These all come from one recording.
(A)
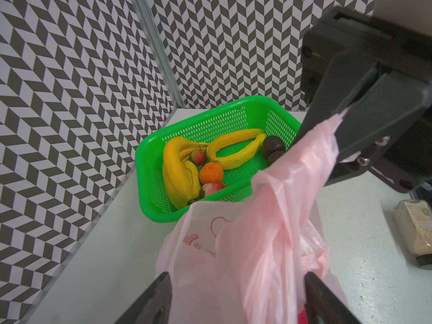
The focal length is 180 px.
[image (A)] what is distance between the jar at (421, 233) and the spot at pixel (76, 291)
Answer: 65.3 cm
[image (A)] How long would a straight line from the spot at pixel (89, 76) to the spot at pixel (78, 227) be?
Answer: 34.5 cm
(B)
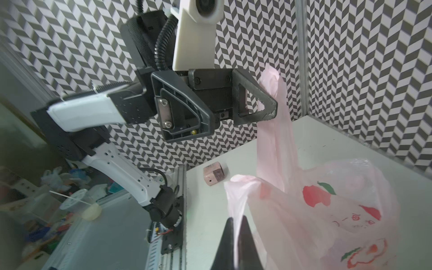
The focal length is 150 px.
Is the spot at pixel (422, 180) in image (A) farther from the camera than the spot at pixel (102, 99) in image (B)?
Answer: nope
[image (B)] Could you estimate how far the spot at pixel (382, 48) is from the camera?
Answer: 42.1 cm
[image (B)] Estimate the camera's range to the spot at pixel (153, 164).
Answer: 76.9 cm
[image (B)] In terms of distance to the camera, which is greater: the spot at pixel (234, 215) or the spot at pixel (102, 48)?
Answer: the spot at pixel (102, 48)
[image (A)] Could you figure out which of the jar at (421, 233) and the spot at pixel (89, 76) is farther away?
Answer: the spot at pixel (89, 76)
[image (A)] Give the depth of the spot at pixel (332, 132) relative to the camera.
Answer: 8.0 cm
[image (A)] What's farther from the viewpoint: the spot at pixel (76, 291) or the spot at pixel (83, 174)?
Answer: the spot at pixel (83, 174)
